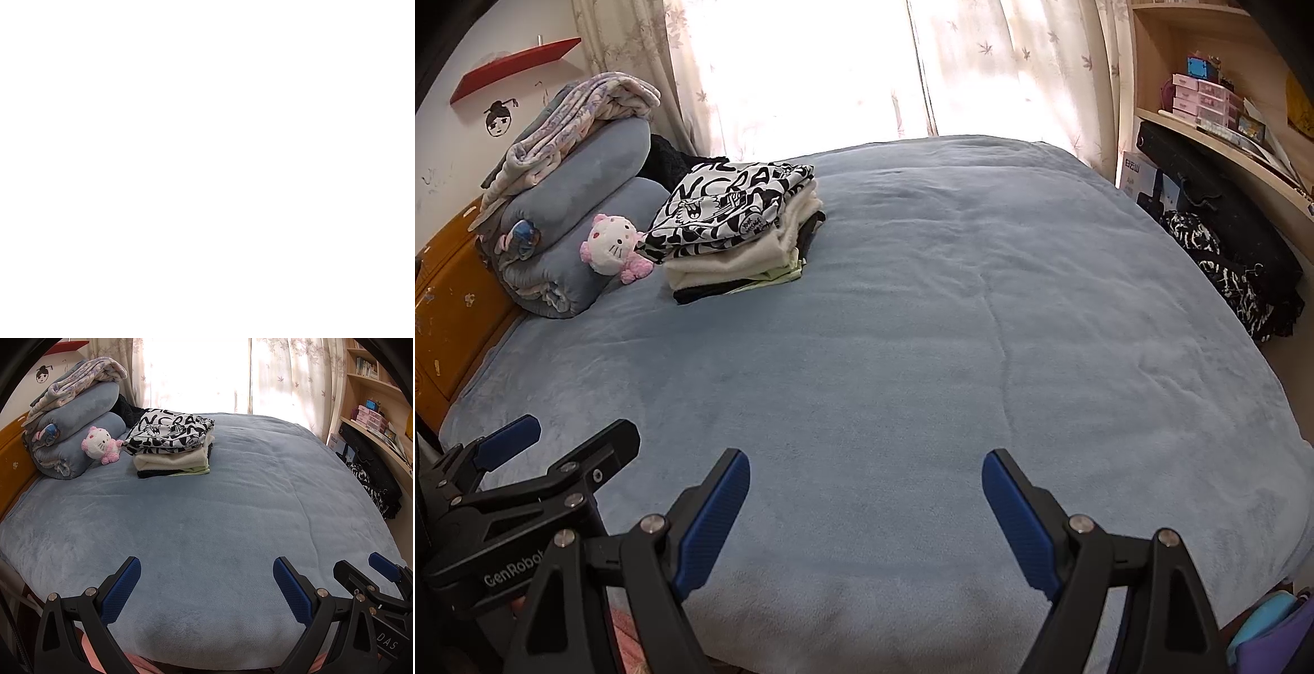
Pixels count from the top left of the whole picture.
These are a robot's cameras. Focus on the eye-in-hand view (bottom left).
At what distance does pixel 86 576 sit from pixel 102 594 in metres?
0.310

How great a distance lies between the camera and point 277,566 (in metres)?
0.103

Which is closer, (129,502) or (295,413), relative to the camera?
(129,502)

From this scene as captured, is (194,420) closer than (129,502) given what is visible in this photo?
No

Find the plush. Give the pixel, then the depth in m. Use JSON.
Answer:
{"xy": [98, 444], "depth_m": 0.551}

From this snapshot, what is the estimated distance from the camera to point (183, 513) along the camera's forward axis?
1.334 ft

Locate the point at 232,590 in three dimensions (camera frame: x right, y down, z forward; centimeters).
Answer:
(4.9, 14.2, 26.4)

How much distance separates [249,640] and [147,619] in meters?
0.179

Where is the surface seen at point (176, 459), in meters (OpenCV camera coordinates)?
(-0.100, -0.181, 0.504)

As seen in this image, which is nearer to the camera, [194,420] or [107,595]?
[107,595]

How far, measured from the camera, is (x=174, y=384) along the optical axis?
101.4cm

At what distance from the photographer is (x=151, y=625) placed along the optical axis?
21.3cm

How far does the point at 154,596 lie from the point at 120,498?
0.336 m

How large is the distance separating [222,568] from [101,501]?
432 mm

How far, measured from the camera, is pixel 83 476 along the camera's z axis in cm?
57.4

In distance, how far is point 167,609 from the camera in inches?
9.37

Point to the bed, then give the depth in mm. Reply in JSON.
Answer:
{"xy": [206, 519], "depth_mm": 391}

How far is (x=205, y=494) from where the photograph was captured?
0.457m

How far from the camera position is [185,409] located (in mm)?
1190
